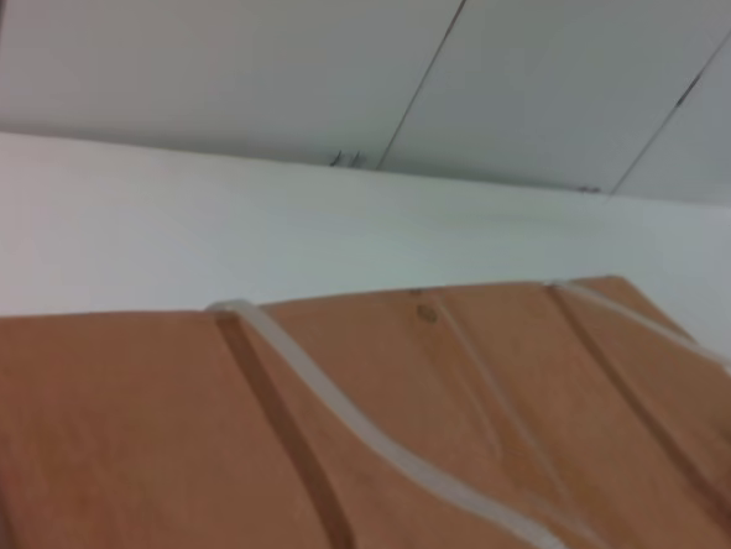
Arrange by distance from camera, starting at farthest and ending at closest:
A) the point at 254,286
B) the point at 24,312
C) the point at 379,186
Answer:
the point at 379,186 → the point at 254,286 → the point at 24,312

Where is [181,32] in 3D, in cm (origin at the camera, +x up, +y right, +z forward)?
(19.7, -15.0, 61.4)

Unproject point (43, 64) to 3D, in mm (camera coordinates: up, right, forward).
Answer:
(161, -247, 581)

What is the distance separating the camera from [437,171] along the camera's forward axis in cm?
87.1

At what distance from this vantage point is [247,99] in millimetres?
688

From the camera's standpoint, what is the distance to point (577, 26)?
79.7 cm

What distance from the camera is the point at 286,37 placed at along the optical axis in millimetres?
660

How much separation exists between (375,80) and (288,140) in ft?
0.34

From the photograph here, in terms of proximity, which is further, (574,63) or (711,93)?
(711,93)

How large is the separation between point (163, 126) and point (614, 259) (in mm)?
525

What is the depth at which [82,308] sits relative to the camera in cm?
47.4

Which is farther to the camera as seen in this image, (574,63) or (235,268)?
(574,63)

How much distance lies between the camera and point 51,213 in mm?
535

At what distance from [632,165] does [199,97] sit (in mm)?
616

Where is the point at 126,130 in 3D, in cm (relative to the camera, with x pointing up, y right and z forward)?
(12.5, -20.7, 65.3)

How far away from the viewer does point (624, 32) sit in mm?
832

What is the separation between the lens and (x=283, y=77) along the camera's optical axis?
688 millimetres

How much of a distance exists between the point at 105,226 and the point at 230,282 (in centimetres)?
9.8

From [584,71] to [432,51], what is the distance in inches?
8.21

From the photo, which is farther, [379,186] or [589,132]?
[589,132]

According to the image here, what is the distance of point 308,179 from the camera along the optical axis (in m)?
0.73

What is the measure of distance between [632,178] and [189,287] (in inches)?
28.35

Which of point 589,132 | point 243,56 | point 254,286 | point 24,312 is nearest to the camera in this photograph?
point 24,312
